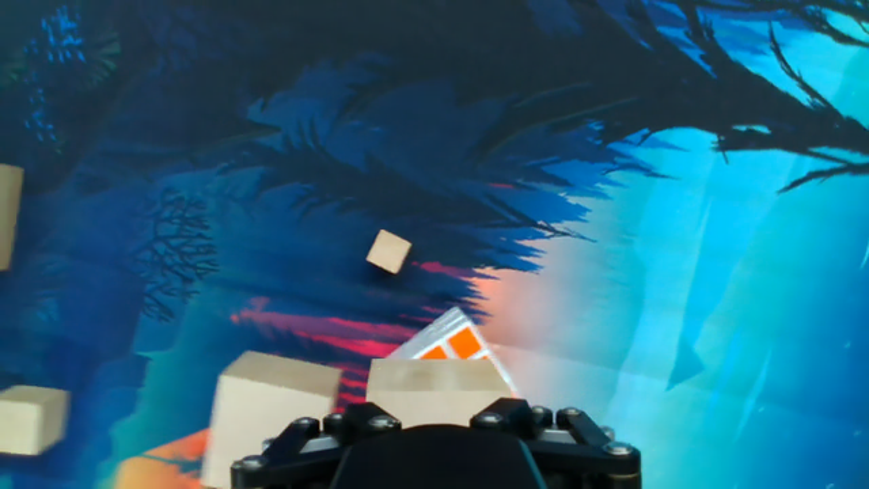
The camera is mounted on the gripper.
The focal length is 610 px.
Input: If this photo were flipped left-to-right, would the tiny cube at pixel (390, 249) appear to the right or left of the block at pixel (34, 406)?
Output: Left
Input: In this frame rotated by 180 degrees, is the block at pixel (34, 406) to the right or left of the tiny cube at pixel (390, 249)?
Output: Right
